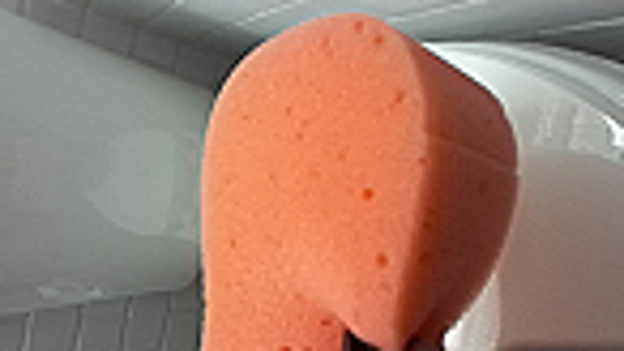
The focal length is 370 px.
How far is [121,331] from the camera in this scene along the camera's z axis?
698 mm

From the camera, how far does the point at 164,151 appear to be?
526mm

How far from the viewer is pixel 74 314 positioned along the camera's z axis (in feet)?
2.066

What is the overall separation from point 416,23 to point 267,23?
0.199m

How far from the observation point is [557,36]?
0.337 m

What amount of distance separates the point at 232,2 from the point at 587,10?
35.1 centimetres

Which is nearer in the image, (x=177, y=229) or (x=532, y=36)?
(x=532, y=36)

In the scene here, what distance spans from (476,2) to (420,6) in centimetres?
4.9

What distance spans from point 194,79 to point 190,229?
0.300m

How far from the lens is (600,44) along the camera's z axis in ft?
1.112

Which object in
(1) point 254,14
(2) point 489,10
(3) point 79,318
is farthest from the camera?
(3) point 79,318

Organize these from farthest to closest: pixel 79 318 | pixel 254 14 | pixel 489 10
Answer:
pixel 79 318
pixel 254 14
pixel 489 10

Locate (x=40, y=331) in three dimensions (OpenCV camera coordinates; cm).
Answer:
(-44.2, 25.5, 60.3)

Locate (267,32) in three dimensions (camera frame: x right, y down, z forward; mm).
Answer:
(-62, -197, 512)

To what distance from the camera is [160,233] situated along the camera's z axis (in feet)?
1.766

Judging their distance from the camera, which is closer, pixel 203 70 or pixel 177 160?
pixel 177 160

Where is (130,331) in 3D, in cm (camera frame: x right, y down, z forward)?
(-34.7, 29.8, 70.9)

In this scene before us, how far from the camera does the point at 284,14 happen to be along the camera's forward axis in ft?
1.441

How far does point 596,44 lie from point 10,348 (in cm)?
86.4

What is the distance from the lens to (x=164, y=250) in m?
0.553

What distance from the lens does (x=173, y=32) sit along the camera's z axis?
61.2cm

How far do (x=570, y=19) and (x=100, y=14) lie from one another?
2.083ft
